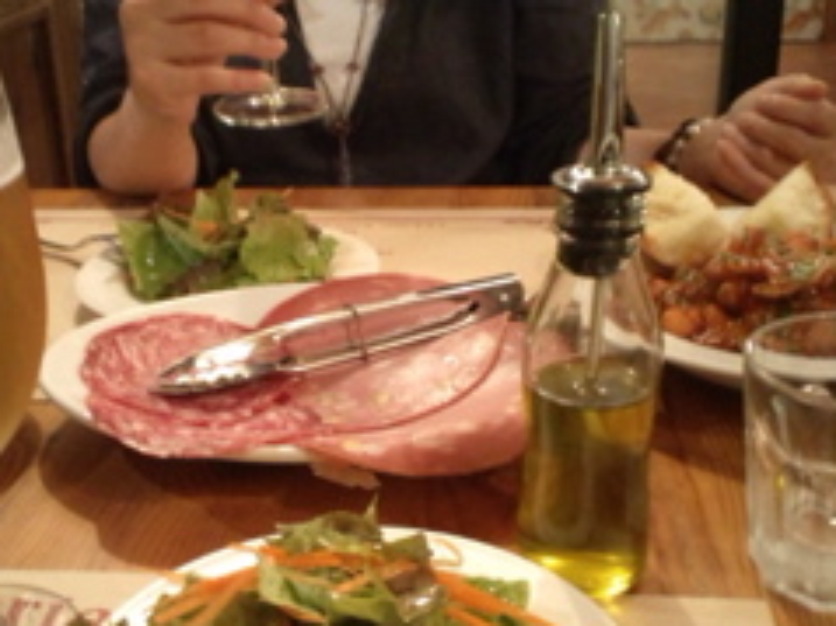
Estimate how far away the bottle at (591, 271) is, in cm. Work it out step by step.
Edges: (605, 13), (583, 590)
Real span ≈ 19.0 cm
Span in the image = √((605 − 583)² + (590 − 13)²) = 577 px
Focal length ≈ 1130 px
Distance = focal length × real span ÷ span in the image = 1130 × 19.0 ÷ 577 = 37.2 cm
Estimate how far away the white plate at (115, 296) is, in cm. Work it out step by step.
Edges: (74, 292), (371, 244)
Real span ≈ 17.9 cm
Span in the image = √((371 − 74)² + (292 − 244)²) = 301 px
Distance = focal length × real span ÷ span in the image = 1130 × 17.9 ÷ 301 = 67.2 cm
